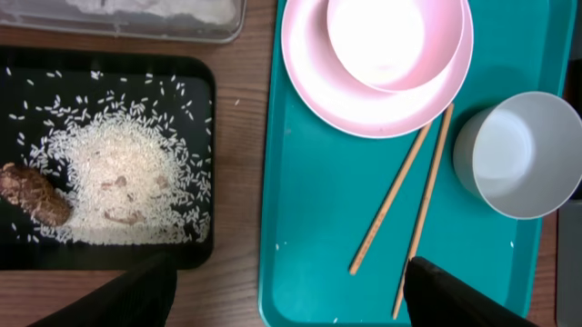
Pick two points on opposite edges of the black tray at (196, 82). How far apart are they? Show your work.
Physical size ≈ 19.7 cm
Edges: (107, 54), (107, 268)
Size in pixels = 268 − 54 = 214 px
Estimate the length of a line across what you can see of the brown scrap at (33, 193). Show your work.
Physical size ≈ 3.2 cm
Edges: (23, 209), (45, 177)
Size in pixels = √((45 − 23)² + (209 − 177)²) = 39 px
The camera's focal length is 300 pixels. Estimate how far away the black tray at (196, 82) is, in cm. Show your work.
Distance from the camera = focal length × physical size ÷ size in pixels = 300 × 19.7 ÷ 214 = 27.6 cm
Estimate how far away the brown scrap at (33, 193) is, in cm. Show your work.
Distance from the camera = focal length × physical size ÷ size in pixels = 300 × 3.2 ÷ 39 = 24.6 cm
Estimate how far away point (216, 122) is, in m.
0.292
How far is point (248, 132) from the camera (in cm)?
29.6
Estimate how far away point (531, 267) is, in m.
0.324
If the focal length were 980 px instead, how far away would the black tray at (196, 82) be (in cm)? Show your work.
Distance from the camera = focal length × physical size ÷ size in pixels = 980 × 19.7 ÷ 214 = 90.2 cm
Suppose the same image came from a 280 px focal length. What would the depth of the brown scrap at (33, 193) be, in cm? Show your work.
Distance from the camera = focal length × physical size ÷ size in pixels = 280 × 3.2 ÷ 39 = 23.0 cm
